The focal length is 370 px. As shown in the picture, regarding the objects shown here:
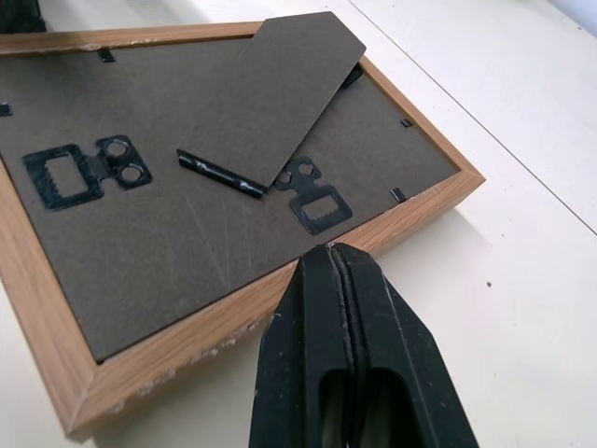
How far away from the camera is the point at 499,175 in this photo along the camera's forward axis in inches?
9.25

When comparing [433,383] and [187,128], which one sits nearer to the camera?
[433,383]

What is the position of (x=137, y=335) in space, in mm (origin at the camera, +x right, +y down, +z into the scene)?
(-36, 26, 83)

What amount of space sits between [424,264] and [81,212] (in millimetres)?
142

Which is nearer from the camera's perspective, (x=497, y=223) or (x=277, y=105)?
(x=277, y=105)

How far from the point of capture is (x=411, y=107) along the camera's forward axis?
7.13 inches

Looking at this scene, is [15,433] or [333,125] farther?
[333,125]

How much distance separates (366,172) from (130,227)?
0.09m

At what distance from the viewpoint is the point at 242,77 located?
150 millimetres

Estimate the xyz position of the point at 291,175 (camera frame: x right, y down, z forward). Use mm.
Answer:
(-1, -16, 127)

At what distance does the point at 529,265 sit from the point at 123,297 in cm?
20.0

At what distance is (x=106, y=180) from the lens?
0.340ft

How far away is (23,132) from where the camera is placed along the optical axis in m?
0.10

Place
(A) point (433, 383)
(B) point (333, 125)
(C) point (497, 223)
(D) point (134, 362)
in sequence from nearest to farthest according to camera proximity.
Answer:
(A) point (433, 383), (D) point (134, 362), (B) point (333, 125), (C) point (497, 223)

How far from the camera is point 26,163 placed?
9.9 cm

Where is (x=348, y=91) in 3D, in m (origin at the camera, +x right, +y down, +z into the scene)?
(0.025, -0.061, 0.169)

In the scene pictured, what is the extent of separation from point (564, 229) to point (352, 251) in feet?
0.70

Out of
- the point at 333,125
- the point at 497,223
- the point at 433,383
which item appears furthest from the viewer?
the point at 497,223

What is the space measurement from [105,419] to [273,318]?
4.4cm

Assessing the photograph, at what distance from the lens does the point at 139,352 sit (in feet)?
0.27

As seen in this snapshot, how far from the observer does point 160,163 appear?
0.372 ft

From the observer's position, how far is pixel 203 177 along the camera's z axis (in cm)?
11.6

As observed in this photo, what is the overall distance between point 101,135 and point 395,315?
0.10 m
